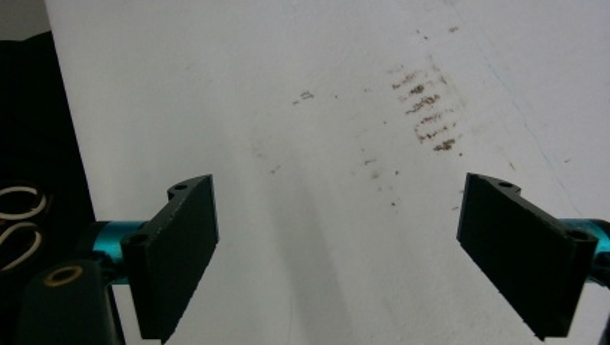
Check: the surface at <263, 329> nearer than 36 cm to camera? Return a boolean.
True
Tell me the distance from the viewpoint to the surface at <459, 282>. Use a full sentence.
The z-distance from the camera to the surface at <459, 282> is 19.7 cm.
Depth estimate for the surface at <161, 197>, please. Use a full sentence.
Along the camera's viewing axis, the surface at <161, 197> is 21.1 cm out.
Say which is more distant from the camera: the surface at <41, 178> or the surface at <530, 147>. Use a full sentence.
Between the surface at <41, 178> and the surface at <530, 147>, the object deeper in the scene is the surface at <41, 178>.
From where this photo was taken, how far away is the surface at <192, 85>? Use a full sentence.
The surface at <192, 85> lies at roughly 23.0 cm from the camera.
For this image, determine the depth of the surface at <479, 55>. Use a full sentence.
Measured from the camera, the surface at <479, 55> is 23.4 cm away.
